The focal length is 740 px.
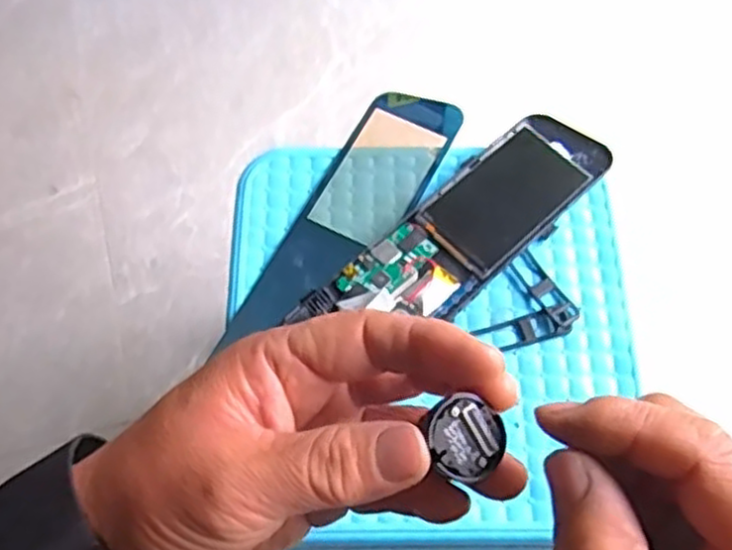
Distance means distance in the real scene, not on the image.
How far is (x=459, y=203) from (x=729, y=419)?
982 millimetres

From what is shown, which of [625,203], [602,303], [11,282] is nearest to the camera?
[602,303]

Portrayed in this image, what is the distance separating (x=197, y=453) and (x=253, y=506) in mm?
25

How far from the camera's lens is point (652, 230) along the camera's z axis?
1.29 meters

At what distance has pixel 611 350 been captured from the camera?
0.47 metres

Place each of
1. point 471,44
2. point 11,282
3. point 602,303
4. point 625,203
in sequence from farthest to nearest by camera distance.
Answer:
1. point 625,203
2. point 471,44
3. point 11,282
4. point 602,303

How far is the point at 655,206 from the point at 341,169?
0.94m

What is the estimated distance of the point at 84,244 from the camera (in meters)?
1.01

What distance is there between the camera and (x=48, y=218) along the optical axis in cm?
102.2

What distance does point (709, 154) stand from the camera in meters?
1.26

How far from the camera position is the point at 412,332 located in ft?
0.80

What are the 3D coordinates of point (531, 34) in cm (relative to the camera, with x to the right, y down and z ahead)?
(27.8, -40.5, 123.5)

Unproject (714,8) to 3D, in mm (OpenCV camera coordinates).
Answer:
(617, -472, 1299)

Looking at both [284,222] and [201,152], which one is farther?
[201,152]

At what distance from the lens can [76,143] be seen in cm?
107.1

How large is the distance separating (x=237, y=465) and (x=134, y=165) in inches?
35.47

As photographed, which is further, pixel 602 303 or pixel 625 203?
pixel 625 203

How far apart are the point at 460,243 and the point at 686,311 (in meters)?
0.93

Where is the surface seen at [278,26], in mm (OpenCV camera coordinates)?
(-138, -393, 1160)

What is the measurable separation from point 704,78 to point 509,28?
1.143 feet

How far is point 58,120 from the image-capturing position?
1.08 m

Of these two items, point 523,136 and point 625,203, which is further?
point 625,203

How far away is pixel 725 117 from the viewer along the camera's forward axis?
124.9 centimetres
